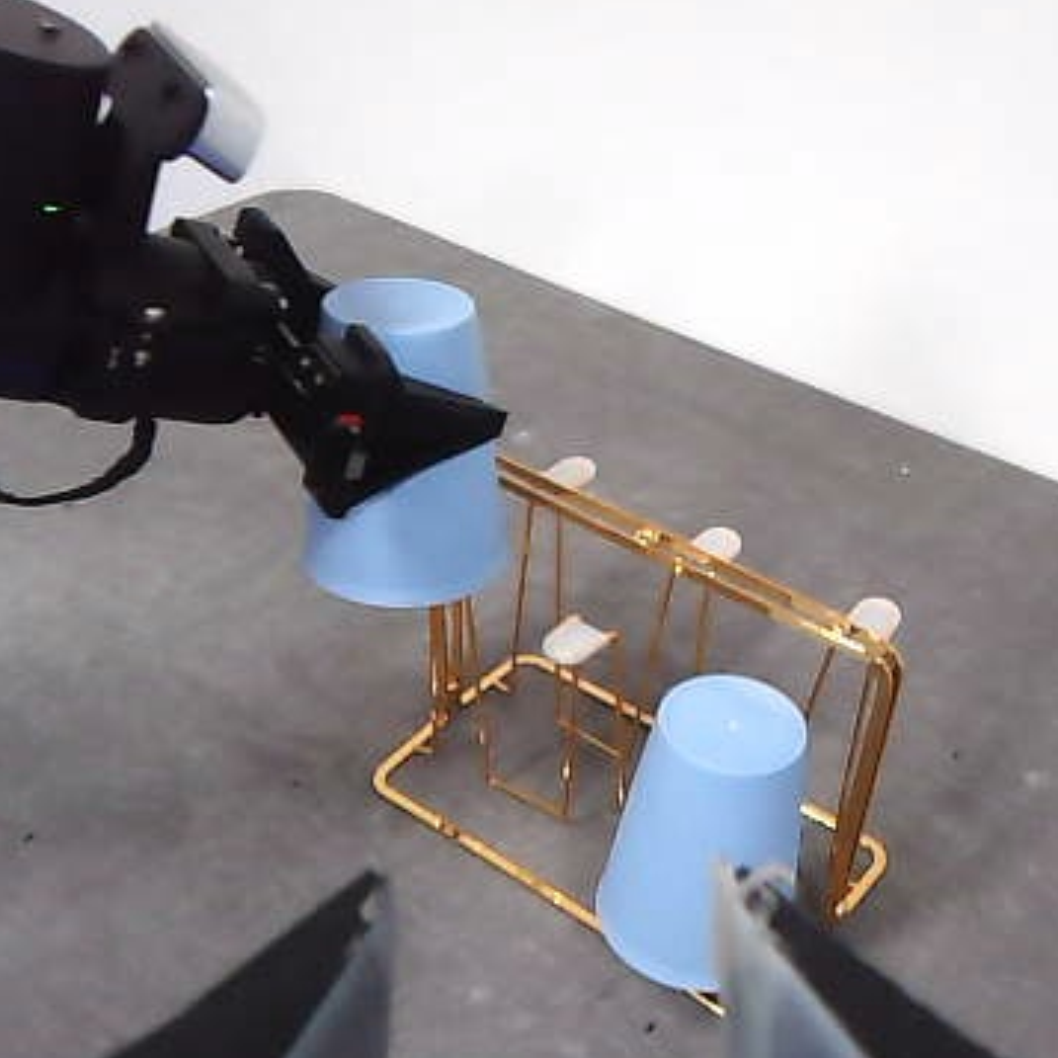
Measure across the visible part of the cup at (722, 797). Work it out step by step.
True size ≈ 12.8 cm
Endpoints: (661, 983), (761, 682)
Apparent size = √((761 − 661)² + (983 − 682)²) = 317 px
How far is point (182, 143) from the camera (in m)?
0.39
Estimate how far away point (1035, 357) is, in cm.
86.6
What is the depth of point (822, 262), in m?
0.92
